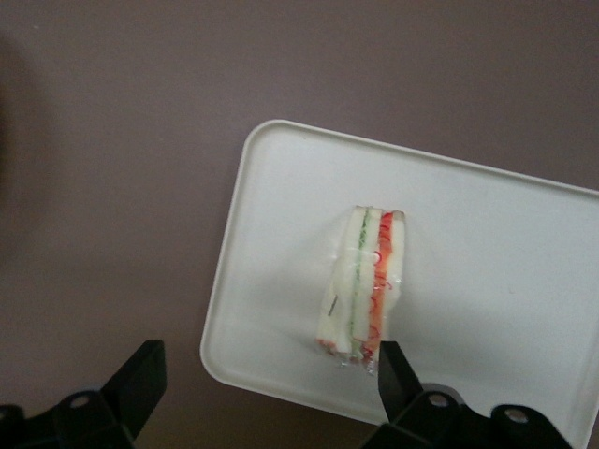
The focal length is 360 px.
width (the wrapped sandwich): 6.0 centimeters
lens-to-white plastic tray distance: 34.2 centimeters
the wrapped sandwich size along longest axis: 14.4 centimeters
